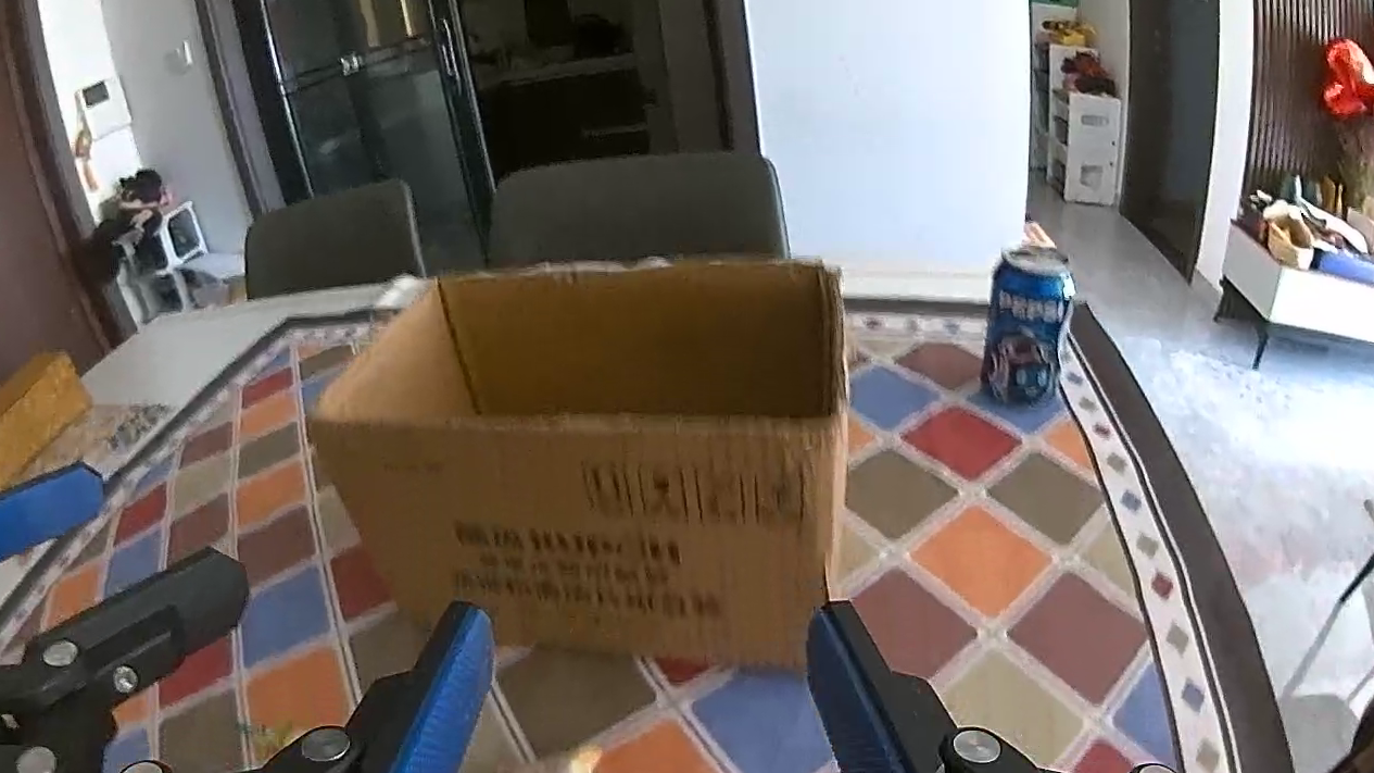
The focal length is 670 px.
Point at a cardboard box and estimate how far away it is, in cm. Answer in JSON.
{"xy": [606, 457], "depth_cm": 23.8}
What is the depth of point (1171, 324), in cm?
182.5
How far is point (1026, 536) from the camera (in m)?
0.35
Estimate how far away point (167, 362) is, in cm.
81.0
